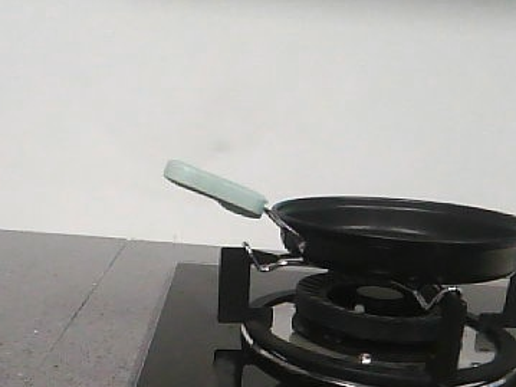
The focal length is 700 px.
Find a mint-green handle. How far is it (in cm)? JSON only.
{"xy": [243, 202], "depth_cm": 37.2}
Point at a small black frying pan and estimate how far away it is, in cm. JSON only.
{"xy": [423, 242], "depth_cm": 37.4}
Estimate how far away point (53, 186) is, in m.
0.74
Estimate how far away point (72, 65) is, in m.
0.70
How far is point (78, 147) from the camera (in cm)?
72.8
